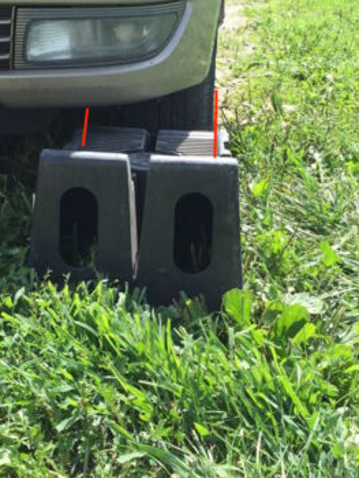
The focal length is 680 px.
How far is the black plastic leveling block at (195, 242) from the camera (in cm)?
159.0
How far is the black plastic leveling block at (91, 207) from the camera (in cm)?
161.8
